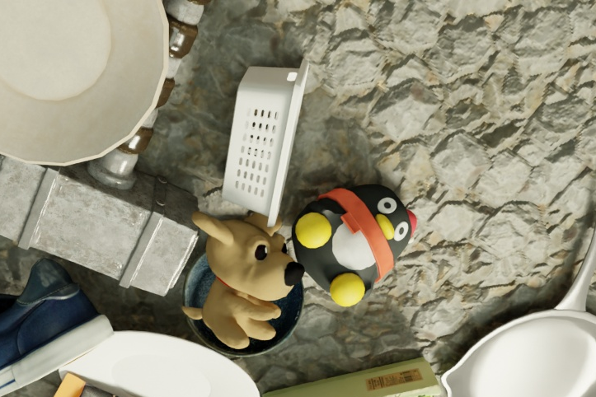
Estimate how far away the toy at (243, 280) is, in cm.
65.8
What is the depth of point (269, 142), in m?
0.616
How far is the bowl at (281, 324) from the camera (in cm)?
72.7
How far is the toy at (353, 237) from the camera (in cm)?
68.3
